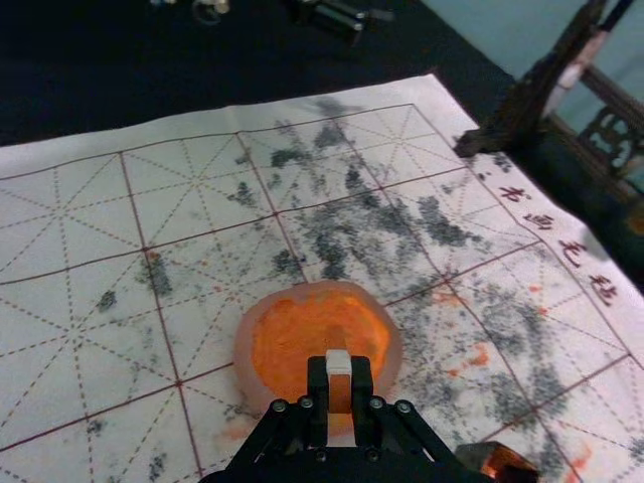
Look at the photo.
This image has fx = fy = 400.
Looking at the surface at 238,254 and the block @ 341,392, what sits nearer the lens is the block @ 341,392.
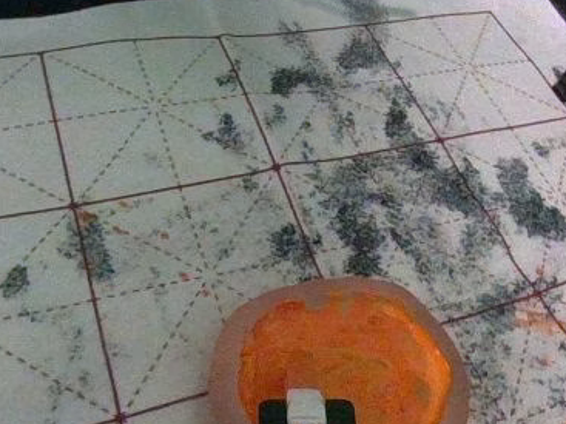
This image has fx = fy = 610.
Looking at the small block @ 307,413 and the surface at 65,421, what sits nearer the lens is the small block @ 307,413.
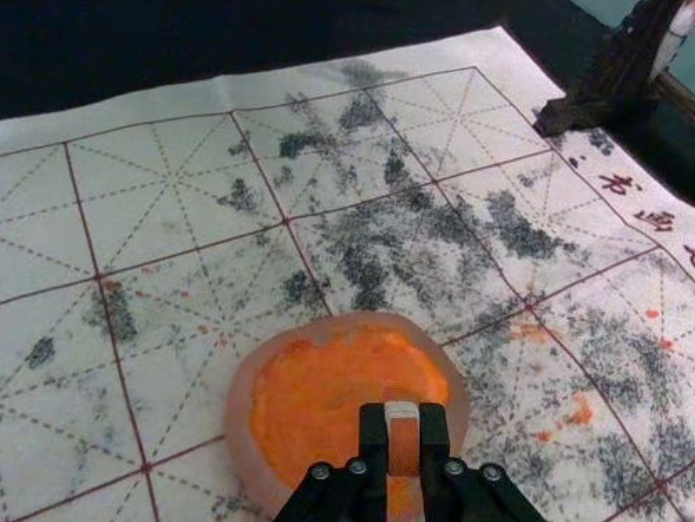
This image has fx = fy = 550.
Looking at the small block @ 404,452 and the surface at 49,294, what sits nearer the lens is the small block @ 404,452.
